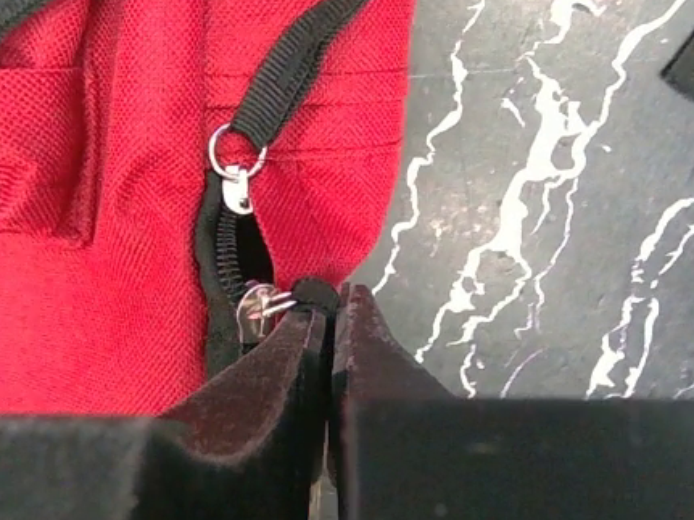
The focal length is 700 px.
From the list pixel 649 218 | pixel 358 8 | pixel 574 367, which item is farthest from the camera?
pixel 574 367

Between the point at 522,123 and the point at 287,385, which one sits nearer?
the point at 287,385

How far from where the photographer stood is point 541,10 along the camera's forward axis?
0.708 ft

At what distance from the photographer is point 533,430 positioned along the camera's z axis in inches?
1.32

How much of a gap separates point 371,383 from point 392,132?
0.286 ft

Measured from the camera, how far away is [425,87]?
227 mm

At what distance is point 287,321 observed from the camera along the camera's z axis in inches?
4.54

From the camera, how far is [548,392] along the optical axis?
275 millimetres

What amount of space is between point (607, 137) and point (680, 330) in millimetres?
85

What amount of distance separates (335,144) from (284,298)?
4.0cm

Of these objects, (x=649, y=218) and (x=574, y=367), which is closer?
(x=649, y=218)

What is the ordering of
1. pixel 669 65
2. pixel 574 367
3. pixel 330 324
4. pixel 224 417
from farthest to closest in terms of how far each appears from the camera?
pixel 574 367 → pixel 669 65 → pixel 330 324 → pixel 224 417

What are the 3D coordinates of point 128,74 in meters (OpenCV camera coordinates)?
(-0.047, -0.040, 0.150)

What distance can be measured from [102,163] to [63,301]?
0.109 feet

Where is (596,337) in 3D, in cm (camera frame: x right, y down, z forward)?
(9.6, 2.9, 26.6)

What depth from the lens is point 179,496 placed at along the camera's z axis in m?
0.041

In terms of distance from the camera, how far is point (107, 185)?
0.154 metres

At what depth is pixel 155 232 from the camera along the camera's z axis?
154mm

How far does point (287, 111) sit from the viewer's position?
0.151 m

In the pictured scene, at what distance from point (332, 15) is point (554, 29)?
10.0cm

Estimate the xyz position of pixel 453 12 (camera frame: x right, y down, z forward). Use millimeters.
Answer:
(34, -79, 217)

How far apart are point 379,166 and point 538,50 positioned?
93 millimetres

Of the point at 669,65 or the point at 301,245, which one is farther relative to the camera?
the point at 669,65
